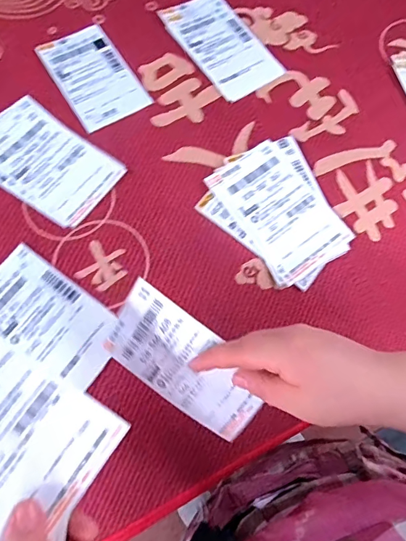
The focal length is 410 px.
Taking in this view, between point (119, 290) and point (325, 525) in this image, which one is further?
point (119, 290)

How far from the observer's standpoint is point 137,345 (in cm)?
33.0

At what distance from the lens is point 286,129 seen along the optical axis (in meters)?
0.432

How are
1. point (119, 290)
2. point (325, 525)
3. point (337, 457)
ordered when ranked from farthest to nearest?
point (337, 457)
point (119, 290)
point (325, 525)

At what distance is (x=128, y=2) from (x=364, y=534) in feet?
1.807

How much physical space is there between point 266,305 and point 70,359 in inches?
7.05

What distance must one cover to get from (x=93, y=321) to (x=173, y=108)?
0.778 feet

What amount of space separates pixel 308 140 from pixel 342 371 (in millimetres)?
256

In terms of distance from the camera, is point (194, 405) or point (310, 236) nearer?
point (194, 405)

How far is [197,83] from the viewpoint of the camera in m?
0.446

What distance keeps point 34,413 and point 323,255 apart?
27.6 cm

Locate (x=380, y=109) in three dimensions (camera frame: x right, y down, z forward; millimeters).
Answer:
(188, -171, 440)

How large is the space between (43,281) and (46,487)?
0.178 m

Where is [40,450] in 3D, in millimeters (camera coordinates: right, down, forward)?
(-97, 107, 246)

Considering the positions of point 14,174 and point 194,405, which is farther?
point 14,174

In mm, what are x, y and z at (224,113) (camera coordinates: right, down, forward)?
(22, -166, 438)

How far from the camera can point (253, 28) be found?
0.480 metres

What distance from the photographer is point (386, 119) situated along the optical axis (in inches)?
17.17

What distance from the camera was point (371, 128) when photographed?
434mm

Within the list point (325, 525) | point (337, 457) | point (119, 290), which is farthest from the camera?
point (337, 457)

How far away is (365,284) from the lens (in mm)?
401

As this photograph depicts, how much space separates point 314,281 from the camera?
390mm

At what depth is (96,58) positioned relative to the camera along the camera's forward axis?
457mm
